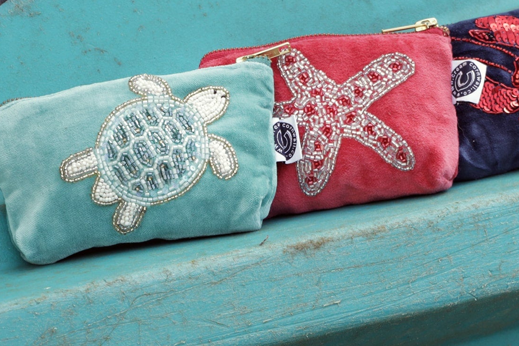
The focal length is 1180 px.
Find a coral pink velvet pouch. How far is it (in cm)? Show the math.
Pixel: (360, 116)
Opposite edges: (200, 65), (457, 125)
Apparent size = sqrt((457 - 200)**2 + (125 - 65)**2) = 264 px
Actual size ~ 13.9 cm
Distance = focal length * actual size / apparent size = 1180 * 13.9 / 264 = 62.1 cm
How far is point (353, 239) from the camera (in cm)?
52.1
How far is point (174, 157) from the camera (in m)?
0.590
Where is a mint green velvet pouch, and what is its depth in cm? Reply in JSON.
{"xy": [137, 161], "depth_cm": 58.9}
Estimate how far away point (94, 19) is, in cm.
66.4
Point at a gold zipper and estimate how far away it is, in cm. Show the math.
Pixel: (300, 36)
Opposite edges: (200, 59), (443, 25)
Apparent size = sqrt((443 - 200)**2 + (59 - 25)**2) = 245 px
Actual size ~ 13.2 cm
Distance = focal length * actual size / apparent size = 1180 * 13.2 / 245 = 63.6 cm
